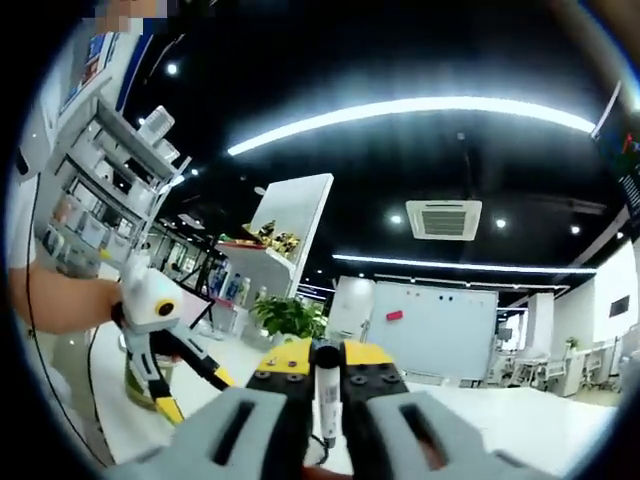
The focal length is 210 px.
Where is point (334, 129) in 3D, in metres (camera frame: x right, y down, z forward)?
(0.038, -1.391, 2.397)

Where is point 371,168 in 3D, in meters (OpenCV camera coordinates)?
(0.555, -0.994, 2.779)

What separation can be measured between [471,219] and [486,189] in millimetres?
607

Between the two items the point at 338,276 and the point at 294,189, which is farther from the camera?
the point at 338,276

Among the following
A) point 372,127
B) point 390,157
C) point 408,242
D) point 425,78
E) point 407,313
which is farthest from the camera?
point 408,242

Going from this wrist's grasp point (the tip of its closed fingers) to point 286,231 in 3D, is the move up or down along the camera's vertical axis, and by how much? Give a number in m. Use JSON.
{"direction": "up", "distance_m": 0.120}

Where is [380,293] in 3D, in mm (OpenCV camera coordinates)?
(348, 379, 1440)

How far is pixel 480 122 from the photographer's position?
63.24 inches

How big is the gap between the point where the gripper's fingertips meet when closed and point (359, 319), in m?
5.158

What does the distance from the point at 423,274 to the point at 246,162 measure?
4651 millimetres

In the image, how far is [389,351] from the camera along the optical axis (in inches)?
48.04

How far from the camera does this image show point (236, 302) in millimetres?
1110

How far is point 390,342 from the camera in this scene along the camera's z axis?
1.245 meters

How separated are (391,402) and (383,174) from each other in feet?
9.859

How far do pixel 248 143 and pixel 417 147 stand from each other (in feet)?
6.850

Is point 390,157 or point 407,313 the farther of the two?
point 390,157

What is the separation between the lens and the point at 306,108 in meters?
2.184

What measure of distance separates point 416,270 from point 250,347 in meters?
4.733

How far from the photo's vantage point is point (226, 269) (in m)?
1.509

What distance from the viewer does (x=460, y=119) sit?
170.4 cm

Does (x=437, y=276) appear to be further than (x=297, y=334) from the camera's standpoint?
Yes

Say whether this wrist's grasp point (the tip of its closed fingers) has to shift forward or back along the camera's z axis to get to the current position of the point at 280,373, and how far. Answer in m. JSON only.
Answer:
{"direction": "back", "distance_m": 0.058}

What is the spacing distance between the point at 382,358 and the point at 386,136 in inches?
103.44

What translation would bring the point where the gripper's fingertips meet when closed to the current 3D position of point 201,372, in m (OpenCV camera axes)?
(-0.176, 0.113, 0.063)

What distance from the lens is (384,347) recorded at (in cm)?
124.7

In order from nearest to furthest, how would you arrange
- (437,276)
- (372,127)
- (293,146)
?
(372,127) → (293,146) → (437,276)

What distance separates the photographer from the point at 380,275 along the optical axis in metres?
5.419
